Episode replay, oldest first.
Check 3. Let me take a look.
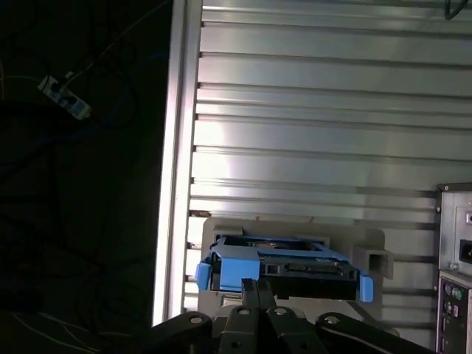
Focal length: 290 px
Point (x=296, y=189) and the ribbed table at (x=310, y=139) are 6.4 centimetres apart.
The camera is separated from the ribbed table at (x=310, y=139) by 35.9 centimetres.
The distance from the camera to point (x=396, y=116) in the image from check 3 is 35.8 centimetres.
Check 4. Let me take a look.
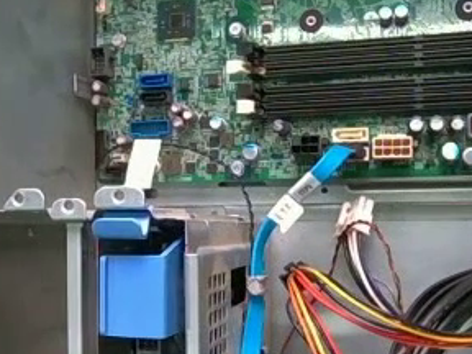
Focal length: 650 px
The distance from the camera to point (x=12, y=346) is 27.6 centimetres.
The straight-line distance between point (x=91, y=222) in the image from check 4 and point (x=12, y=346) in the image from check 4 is 10.1 centimetres.
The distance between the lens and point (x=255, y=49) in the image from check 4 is 32.5 centimetres.
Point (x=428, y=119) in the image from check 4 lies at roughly 31.6 centimetres from the camera.
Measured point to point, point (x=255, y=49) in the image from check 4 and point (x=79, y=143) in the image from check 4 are 10.6 centimetres apart.
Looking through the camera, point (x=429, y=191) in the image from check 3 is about 35.4 centimetres away.
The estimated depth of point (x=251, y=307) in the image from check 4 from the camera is 27.3 centimetres.
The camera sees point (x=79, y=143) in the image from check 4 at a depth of 34.8 centimetres.
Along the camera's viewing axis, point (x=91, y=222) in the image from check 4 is 21.2 centimetres out.
